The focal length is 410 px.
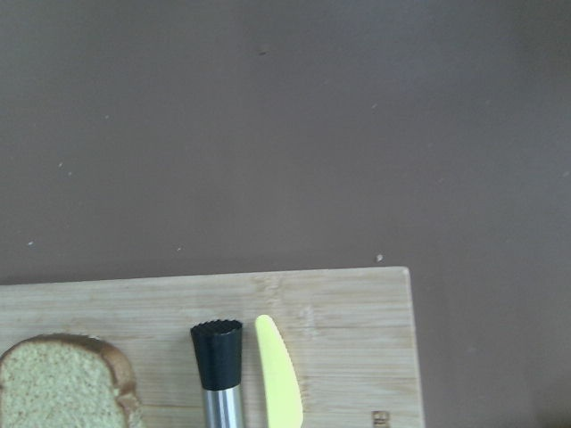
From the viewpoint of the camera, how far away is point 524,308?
0.246m

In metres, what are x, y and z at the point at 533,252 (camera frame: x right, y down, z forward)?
(0.147, 0.024, 0.244)

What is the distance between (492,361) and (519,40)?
19.4cm

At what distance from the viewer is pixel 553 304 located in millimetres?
242

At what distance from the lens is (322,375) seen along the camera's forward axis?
0.258m

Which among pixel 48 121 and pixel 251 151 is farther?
pixel 48 121

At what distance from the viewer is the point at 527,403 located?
0.806 ft

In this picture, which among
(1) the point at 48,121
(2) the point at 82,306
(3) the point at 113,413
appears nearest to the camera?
(3) the point at 113,413

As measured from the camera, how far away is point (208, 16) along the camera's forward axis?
0.969 feet

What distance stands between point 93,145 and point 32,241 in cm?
9.5

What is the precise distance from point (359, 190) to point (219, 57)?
13.8 centimetres

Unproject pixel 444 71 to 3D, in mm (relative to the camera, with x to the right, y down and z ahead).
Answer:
(98, -88, 256)

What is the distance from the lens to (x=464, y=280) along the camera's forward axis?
254mm

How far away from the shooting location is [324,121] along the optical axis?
27.5cm

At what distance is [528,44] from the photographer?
24.4 centimetres

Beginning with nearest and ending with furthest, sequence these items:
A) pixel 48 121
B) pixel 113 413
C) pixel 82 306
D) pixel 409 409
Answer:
pixel 409 409, pixel 113 413, pixel 82 306, pixel 48 121

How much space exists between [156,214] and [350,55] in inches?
6.96

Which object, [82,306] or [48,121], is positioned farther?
[48,121]

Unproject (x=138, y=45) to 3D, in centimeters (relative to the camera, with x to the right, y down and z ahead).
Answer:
(-11.1, -12.6, 31.0)

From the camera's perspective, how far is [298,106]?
0.917 feet

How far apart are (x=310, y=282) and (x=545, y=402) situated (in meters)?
0.156

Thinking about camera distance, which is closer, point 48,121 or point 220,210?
point 220,210

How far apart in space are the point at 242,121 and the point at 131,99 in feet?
0.299
